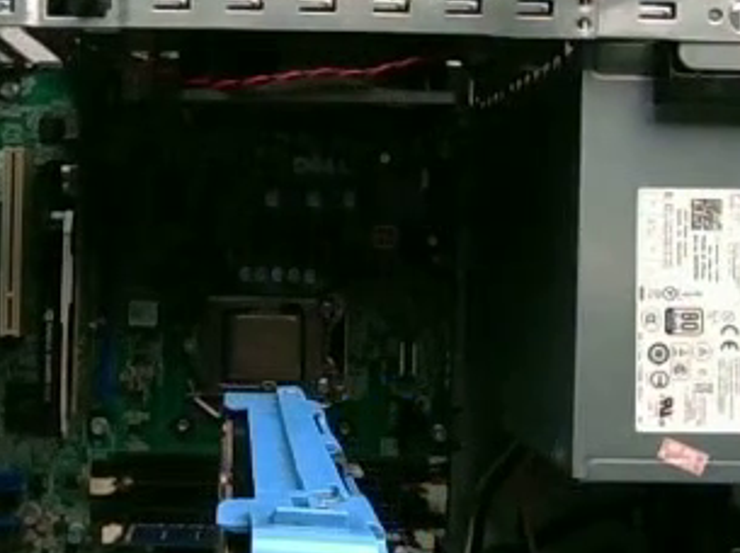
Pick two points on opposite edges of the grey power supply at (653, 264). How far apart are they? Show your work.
Real size ≈ 12.1 cm
Endpoints: (645, 479), (660, 98)
Size in the image = √((660 − 645)² + (479 − 98)²) = 381 px
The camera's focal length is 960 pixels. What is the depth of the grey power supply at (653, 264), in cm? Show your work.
Distance from the camera = focal length × real size ÷ size in the image = 960 × 12.1 ÷ 381 = 30.5 cm
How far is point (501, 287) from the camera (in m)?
0.401
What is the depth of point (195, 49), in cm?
30.8
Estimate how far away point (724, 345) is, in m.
0.302
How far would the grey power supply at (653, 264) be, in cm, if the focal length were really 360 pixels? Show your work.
Distance from the camera = focal length × real size ÷ size in the image = 360 × 12.1 ÷ 381 = 11.4 cm
